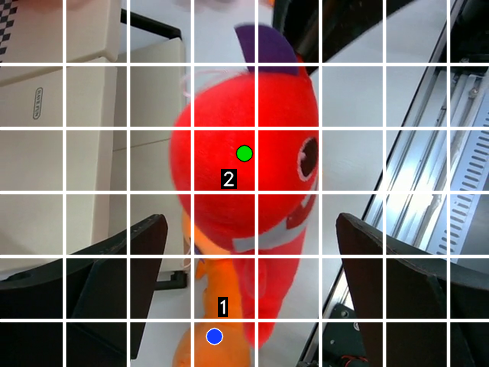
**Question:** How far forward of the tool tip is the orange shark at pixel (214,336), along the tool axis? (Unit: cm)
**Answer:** 0.8

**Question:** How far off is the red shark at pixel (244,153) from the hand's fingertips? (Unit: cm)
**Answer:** 3.4

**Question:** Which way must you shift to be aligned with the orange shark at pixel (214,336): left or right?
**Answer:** left

